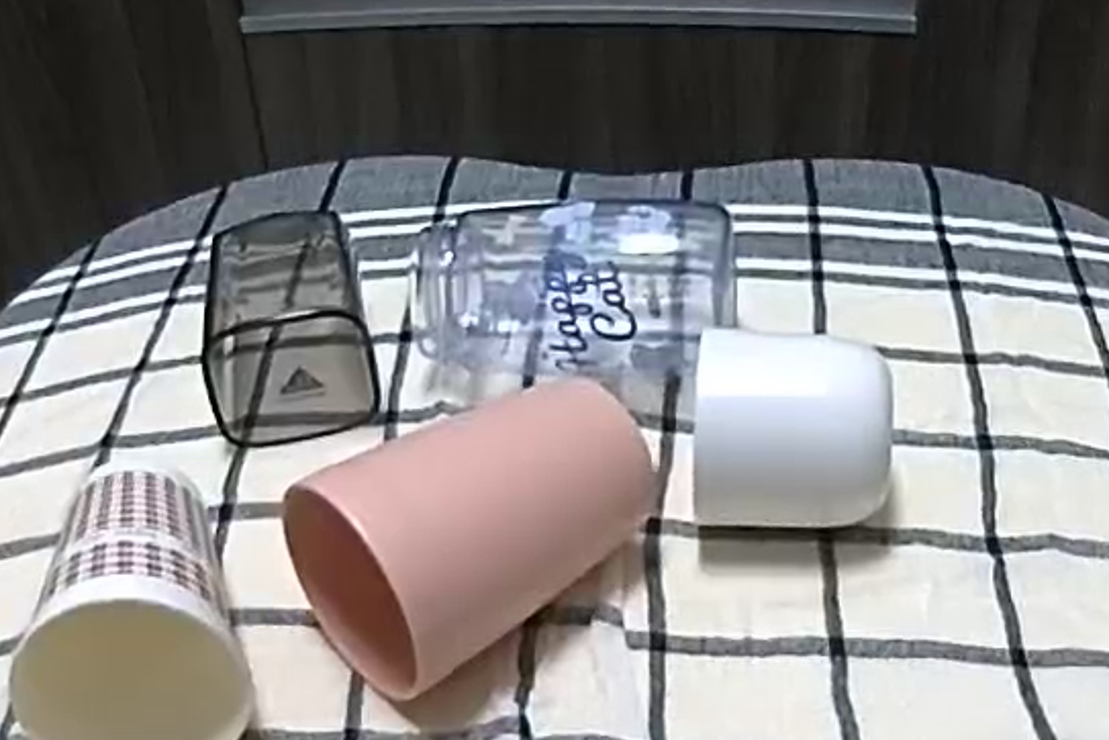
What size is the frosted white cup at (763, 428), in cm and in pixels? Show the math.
Actual span ≈ 6.5 cm
Opposite edges: (693, 428), (891, 428)
Span in pixels = 891 - 693 = 198 px
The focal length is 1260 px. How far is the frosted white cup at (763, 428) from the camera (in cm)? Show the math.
Distance from the camera = focal length * actual span / span in pixels = 1260 * 6.5 / 198 = 41.4 cm
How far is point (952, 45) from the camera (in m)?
1.007
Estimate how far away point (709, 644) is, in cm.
40.5
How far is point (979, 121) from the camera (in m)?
1.050
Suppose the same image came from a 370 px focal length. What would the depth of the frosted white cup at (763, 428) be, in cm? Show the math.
Distance from the camera = focal length * actual span / span in pixels = 370 * 6.5 / 198 = 12.1 cm
